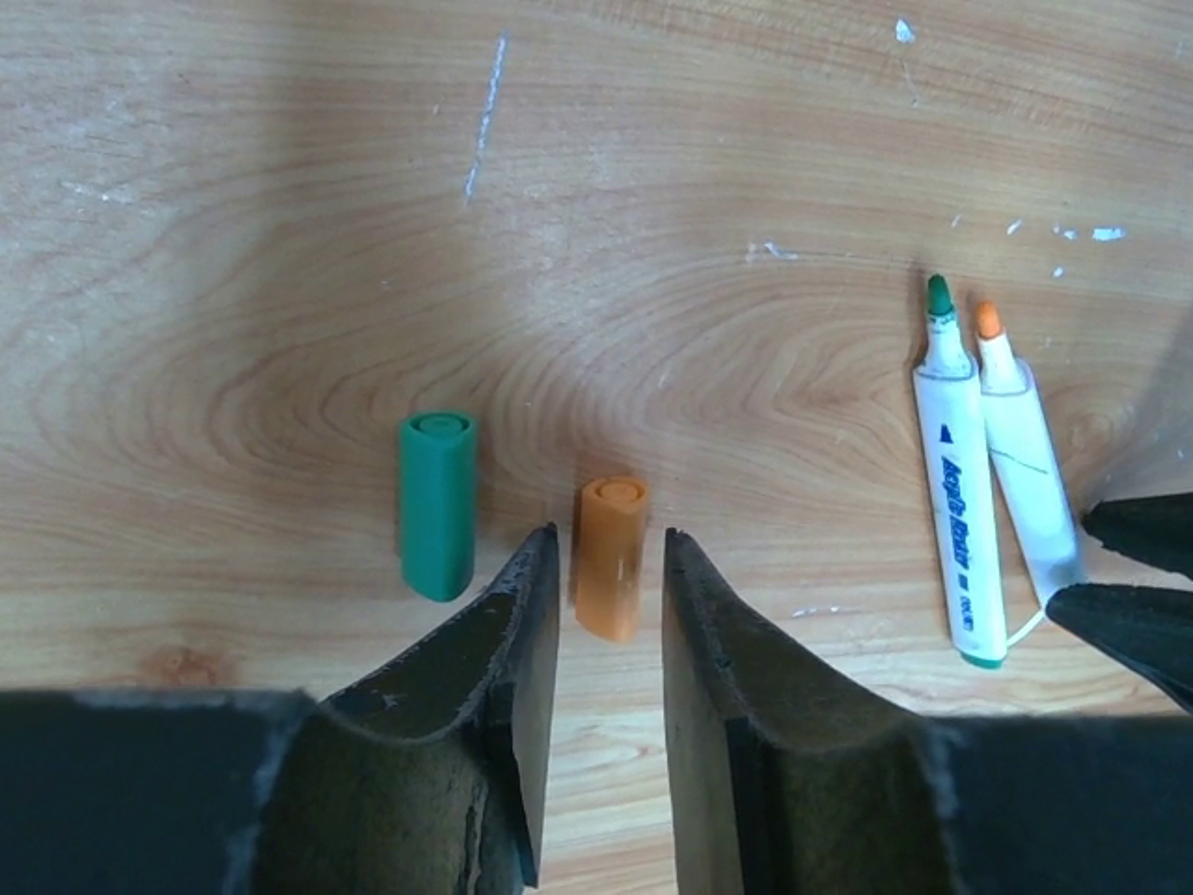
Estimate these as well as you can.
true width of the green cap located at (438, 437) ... 0.5 inches
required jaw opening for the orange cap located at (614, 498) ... 0.5 inches
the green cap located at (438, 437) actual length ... 1.3 inches
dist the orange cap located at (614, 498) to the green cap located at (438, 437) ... 1.4 inches
